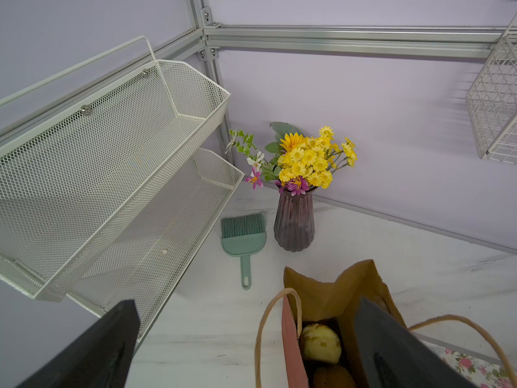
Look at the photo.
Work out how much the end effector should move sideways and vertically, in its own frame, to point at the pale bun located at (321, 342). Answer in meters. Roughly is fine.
0.11m right and 0.28m down
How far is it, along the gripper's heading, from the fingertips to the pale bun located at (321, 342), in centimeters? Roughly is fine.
15cm
